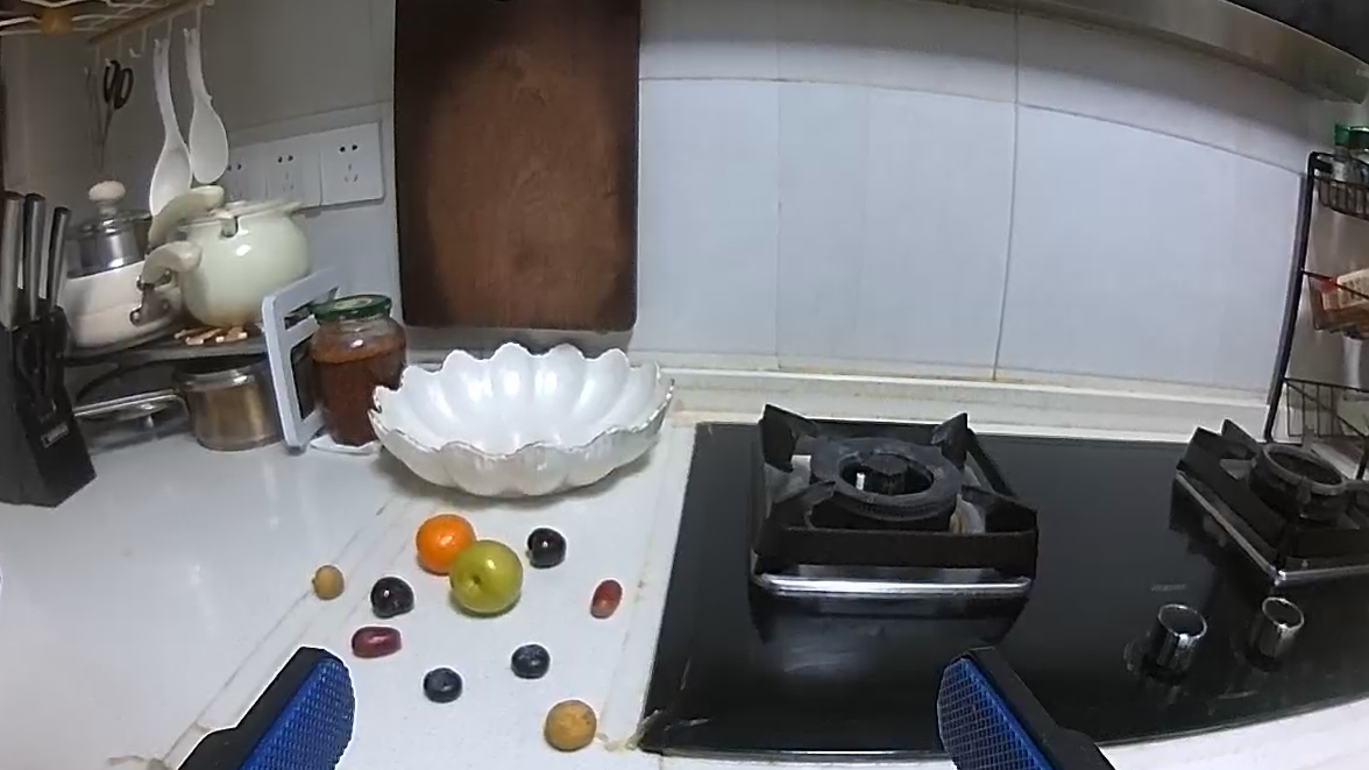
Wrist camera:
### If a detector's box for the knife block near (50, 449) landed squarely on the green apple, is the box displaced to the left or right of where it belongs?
right

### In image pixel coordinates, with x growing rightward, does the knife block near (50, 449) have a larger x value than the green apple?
no

